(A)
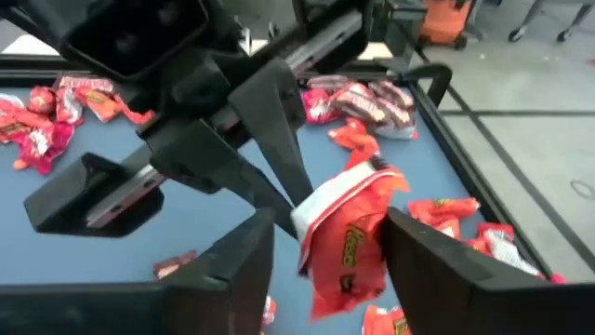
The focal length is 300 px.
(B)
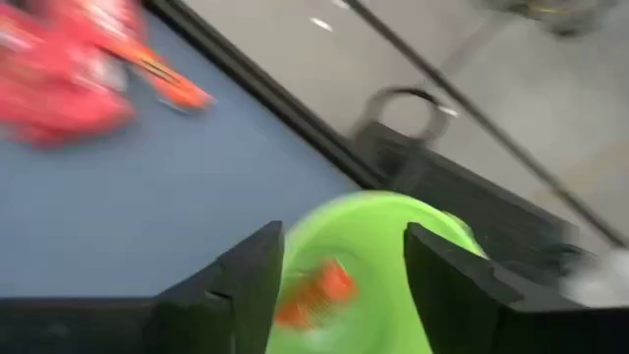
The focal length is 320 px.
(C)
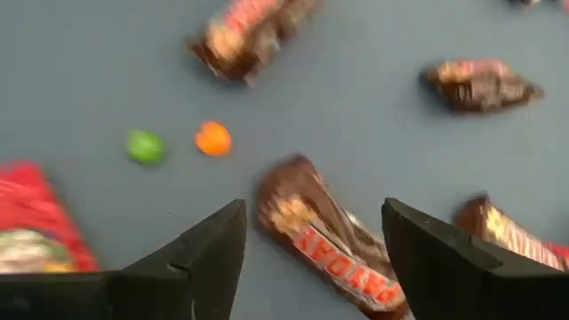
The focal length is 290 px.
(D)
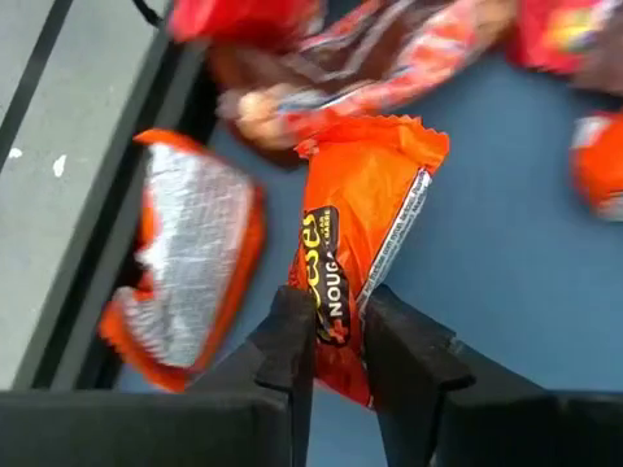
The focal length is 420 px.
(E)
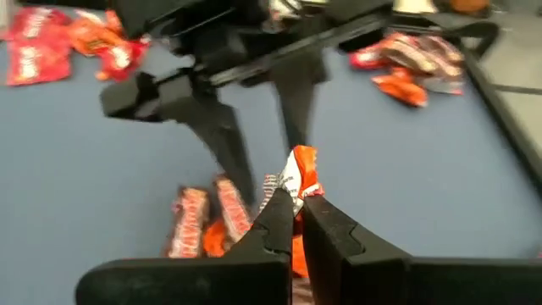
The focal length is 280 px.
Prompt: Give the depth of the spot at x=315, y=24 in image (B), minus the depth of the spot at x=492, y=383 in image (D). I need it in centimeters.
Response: 135.4

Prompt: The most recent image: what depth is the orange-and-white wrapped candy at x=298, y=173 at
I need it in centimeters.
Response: 10.6

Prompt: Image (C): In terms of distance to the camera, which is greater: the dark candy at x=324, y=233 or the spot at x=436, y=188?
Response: spot at x=436, y=188

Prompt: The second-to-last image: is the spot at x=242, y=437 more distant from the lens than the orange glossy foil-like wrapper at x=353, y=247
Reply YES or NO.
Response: NO

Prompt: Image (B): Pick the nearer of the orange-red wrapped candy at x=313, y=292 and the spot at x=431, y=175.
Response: orange-red wrapped candy at x=313, y=292

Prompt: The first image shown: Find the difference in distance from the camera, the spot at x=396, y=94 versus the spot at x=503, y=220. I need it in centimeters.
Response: 13.9

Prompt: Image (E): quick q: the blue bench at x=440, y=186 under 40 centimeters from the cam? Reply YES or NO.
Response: YES

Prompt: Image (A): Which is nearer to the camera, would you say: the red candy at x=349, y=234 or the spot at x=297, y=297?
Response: red candy at x=349, y=234

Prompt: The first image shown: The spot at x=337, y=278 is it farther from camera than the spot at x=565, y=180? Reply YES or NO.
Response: NO

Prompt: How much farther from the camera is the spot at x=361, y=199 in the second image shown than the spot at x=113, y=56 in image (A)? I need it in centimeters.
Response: 7.5

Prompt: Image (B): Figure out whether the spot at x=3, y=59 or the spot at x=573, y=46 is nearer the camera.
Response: spot at x=3, y=59

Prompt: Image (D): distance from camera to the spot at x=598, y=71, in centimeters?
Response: 10.8

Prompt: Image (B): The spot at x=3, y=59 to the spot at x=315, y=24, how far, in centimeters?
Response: 134.7

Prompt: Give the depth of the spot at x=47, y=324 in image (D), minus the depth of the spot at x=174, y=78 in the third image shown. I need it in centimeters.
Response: -3.1

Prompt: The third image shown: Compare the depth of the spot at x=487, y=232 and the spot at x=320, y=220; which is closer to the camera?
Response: spot at x=320, y=220

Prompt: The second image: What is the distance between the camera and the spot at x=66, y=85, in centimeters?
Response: 23.1

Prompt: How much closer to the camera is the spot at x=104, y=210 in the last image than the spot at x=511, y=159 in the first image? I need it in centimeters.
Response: 148.8

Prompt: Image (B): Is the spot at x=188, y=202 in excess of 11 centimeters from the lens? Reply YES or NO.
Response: YES

